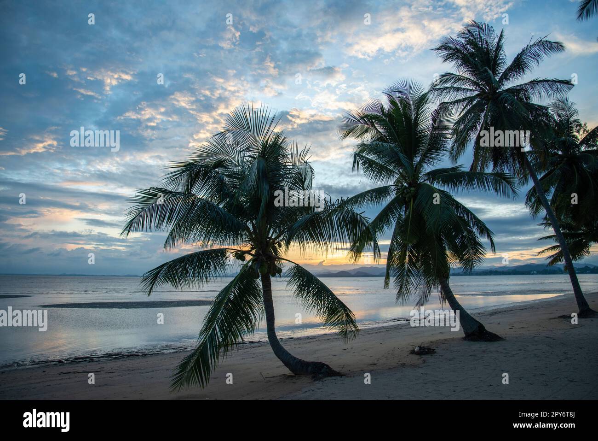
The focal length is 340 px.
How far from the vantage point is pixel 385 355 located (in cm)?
1137

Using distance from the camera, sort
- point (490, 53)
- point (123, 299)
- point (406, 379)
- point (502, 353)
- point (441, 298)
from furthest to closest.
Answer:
1. point (123, 299)
2. point (490, 53)
3. point (441, 298)
4. point (502, 353)
5. point (406, 379)

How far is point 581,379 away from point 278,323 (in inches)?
765

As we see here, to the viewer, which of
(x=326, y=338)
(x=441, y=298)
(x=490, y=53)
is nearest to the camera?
(x=441, y=298)

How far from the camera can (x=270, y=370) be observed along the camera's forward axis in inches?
405

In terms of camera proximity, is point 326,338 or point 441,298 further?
point 326,338

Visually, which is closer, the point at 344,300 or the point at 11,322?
the point at 11,322

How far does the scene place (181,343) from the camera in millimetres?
17453

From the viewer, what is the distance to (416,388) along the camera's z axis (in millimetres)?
7156

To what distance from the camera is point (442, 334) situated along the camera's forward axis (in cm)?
1537

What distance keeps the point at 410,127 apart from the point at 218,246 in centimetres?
754

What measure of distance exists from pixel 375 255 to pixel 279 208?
2625 mm

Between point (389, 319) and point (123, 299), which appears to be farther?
point (123, 299)

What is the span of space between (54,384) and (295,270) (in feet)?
25.9

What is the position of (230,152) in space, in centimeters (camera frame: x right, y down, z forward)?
(-175, -174, 876)

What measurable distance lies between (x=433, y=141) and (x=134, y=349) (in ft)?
51.5

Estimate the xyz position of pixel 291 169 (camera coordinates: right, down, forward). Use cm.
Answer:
(-18, -131, 880)

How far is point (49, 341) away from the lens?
1725 centimetres

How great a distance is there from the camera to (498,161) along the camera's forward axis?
50.6ft

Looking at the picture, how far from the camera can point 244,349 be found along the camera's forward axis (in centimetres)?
1497

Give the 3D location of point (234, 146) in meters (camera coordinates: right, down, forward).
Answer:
(-1.64, -1.88, 8.77)

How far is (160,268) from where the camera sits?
7785 mm
